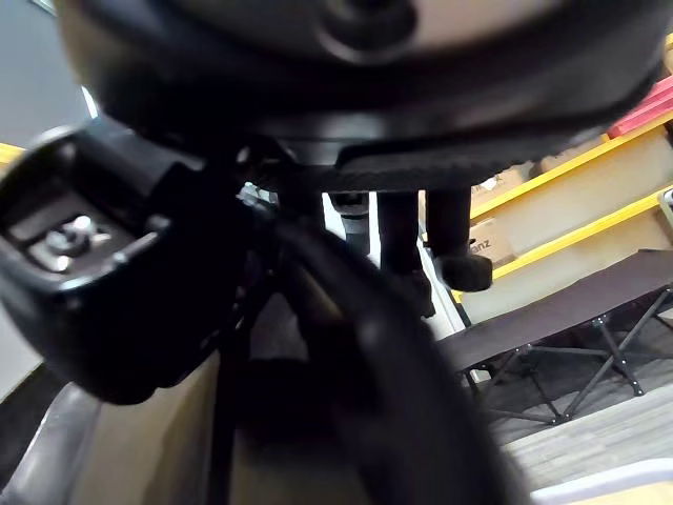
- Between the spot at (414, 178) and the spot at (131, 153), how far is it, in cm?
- Looks like 5.2 cm.
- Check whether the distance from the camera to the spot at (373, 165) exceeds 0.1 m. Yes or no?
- no
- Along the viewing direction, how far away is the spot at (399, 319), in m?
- It's 0.062 m away.
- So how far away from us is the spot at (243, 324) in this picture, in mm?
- It's 74 mm away.
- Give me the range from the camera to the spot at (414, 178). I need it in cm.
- Approximately 6.8 cm.
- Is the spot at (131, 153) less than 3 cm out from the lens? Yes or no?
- no
